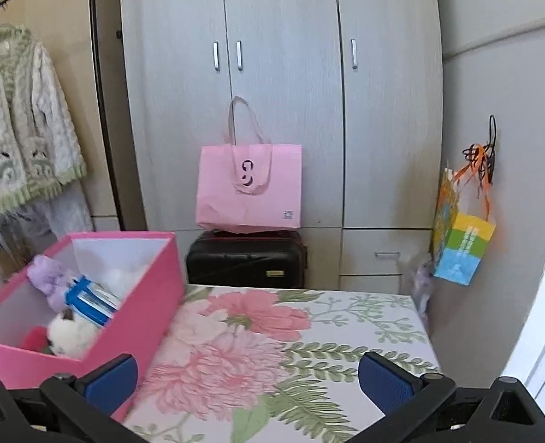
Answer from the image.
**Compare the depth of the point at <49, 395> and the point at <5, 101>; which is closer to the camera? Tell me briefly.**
Looks like the point at <49, 395>.

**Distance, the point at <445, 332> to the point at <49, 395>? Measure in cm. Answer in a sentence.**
It's about 114.8 centimeters.

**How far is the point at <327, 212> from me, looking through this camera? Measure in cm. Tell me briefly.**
Estimated at 116.7 centimeters.

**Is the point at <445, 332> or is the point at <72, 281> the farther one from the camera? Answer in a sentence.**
The point at <445, 332> is farther.

